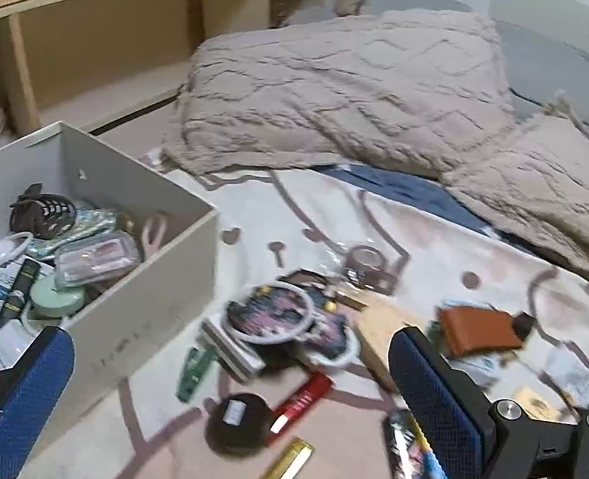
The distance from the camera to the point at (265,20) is 35.6 in.
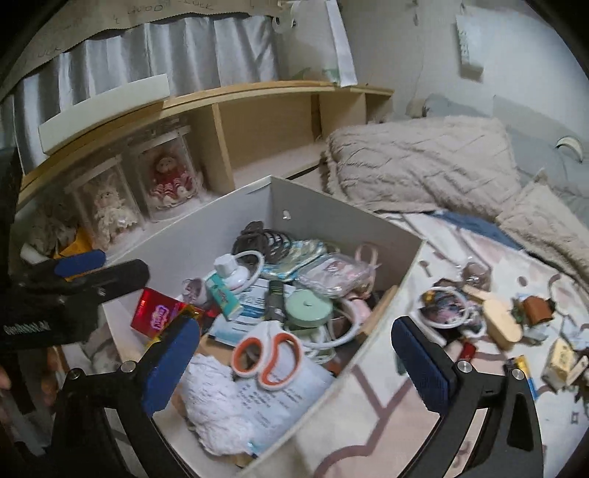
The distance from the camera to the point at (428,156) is 19.5 in.
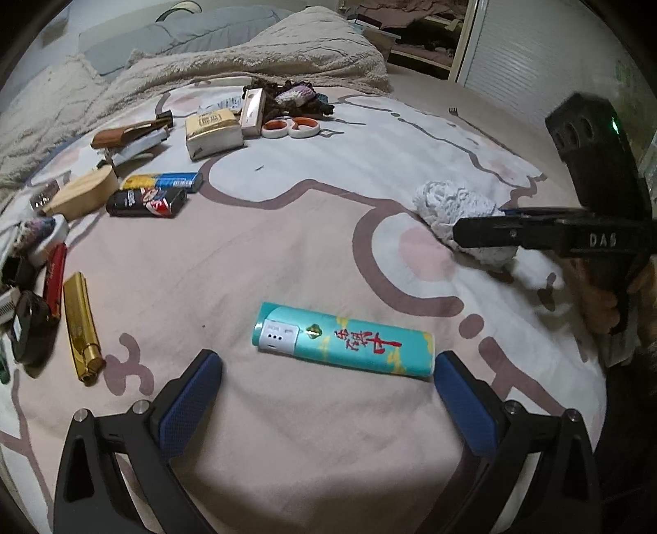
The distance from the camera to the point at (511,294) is 5.3 in.
